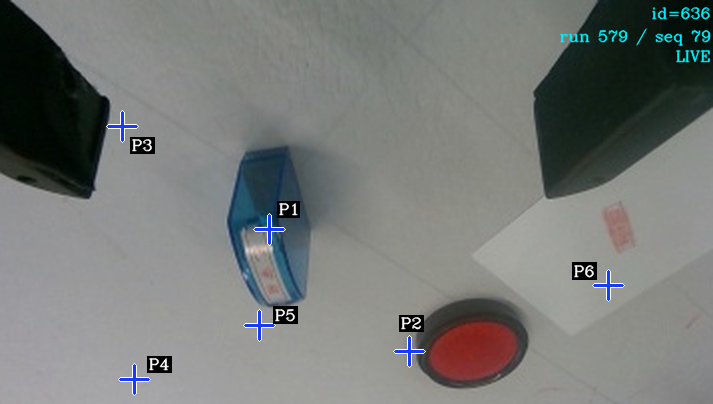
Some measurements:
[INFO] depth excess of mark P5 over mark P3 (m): 0.07
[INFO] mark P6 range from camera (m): 0.26
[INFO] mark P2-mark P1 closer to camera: mark P1
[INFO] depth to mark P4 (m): 0.29
